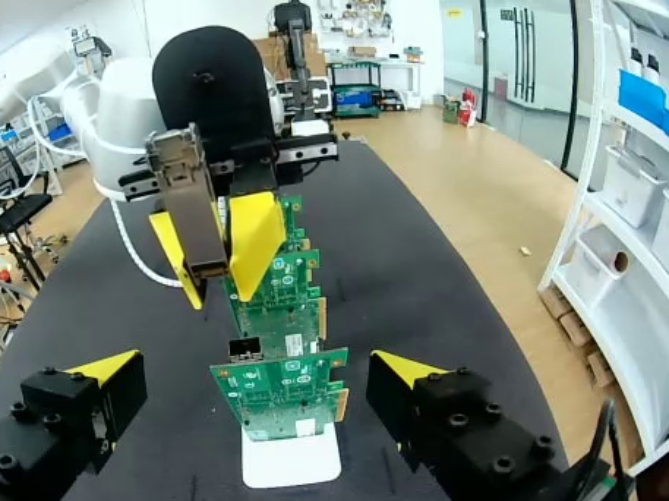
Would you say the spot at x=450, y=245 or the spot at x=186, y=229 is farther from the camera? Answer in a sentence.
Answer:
Of the spot at x=450, y=245 and the spot at x=186, y=229, the one with the larger depth is the spot at x=450, y=245.
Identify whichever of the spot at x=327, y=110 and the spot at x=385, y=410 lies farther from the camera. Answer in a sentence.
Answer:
Checking the spot at x=327, y=110 against the spot at x=385, y=410, the farther from the camera turns out to be the spot at x=327, y=110.
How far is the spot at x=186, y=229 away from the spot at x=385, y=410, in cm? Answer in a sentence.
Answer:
As the crow flies, the spot at x=186, y=229 to the spot at x=385, y=410 is 9cm.
